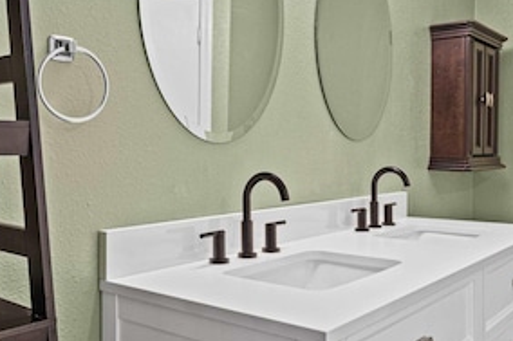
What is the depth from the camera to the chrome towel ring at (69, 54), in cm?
128.9
